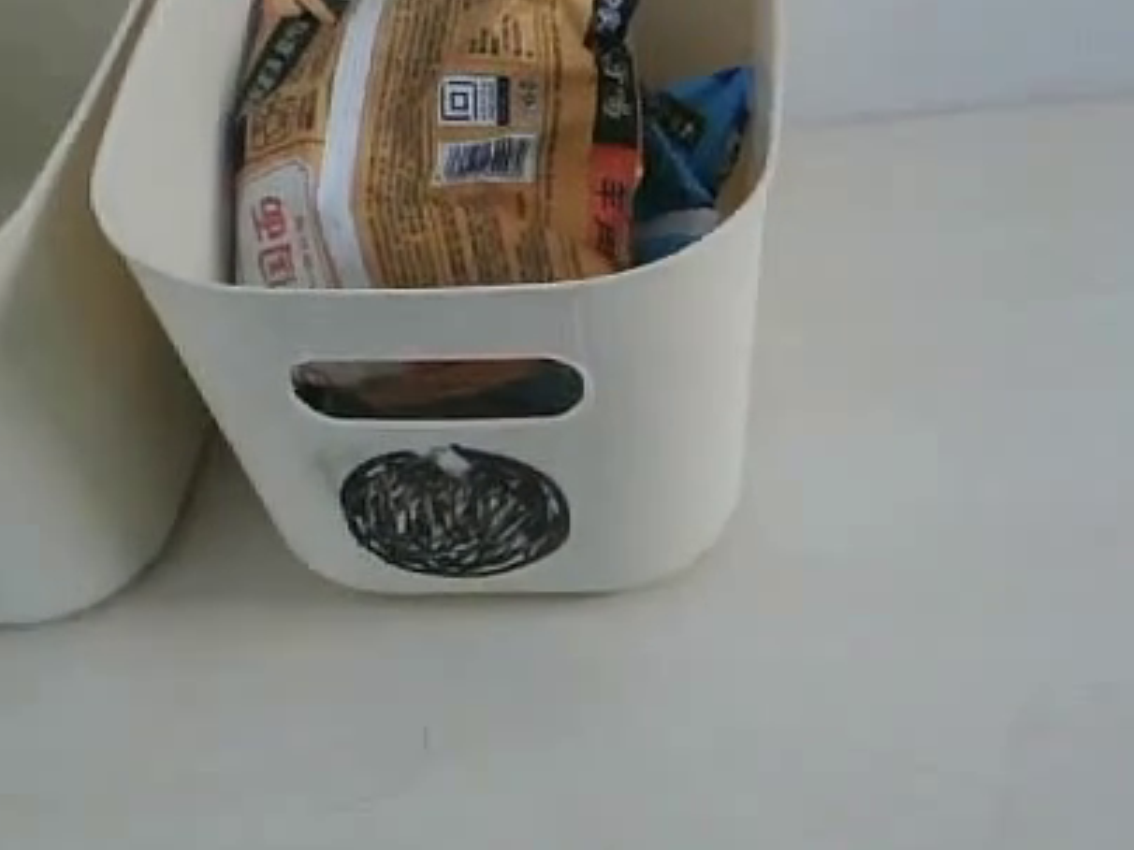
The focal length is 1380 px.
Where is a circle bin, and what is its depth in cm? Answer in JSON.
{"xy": [607, 492], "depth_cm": 39.9}
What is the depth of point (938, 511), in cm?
46.6
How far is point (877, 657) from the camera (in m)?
0.433
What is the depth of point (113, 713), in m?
0.438
